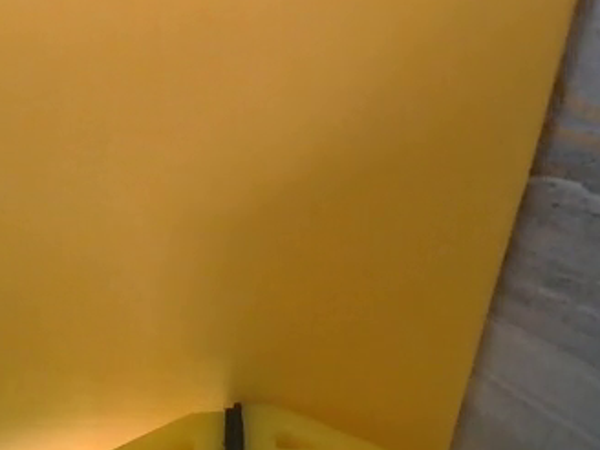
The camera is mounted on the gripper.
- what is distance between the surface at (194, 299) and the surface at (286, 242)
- Looks like 1.6 cm.
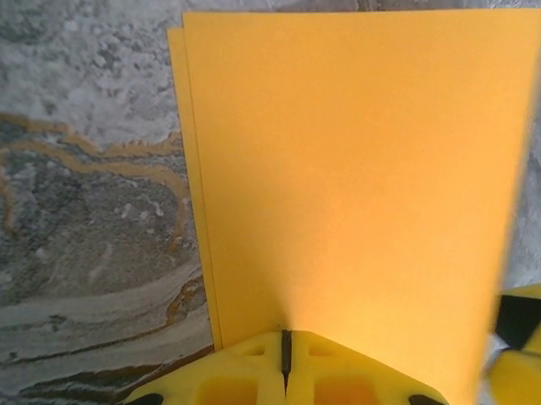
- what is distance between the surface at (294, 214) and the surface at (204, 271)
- Looks like 2.3 cm.
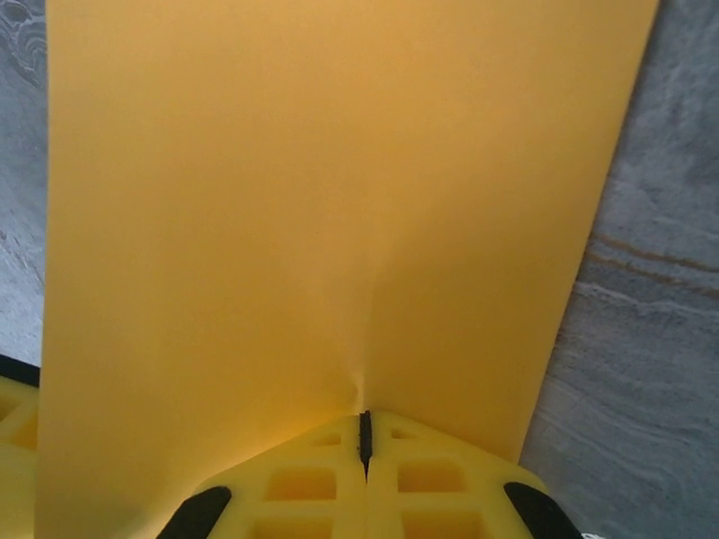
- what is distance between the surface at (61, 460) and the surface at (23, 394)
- Looks like 2.0 cm.
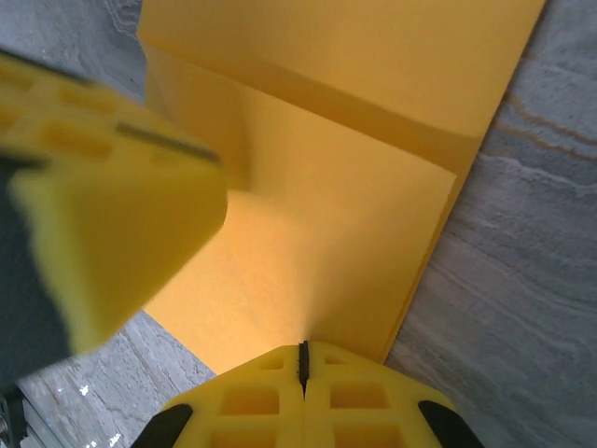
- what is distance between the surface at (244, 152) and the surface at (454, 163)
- Looks like 4.9 cm.
